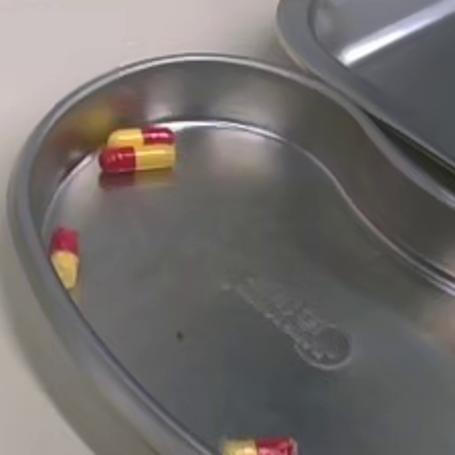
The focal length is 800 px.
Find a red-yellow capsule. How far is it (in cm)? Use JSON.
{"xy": [154, 154], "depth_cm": 24.1}
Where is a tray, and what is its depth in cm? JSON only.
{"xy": [290, 286], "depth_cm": 21.7}
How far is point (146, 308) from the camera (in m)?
0.207
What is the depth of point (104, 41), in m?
0.279
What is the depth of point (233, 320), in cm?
20.7
